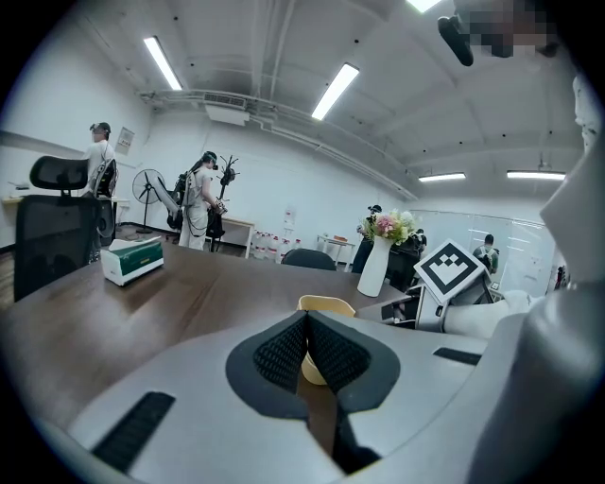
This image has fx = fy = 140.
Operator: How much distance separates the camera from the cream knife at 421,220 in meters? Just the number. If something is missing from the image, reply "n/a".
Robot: n/a
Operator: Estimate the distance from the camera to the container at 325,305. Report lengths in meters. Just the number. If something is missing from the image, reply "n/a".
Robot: 0.30
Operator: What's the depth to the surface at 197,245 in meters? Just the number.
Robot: 1.47
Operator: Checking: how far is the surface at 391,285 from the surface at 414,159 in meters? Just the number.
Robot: 4.09
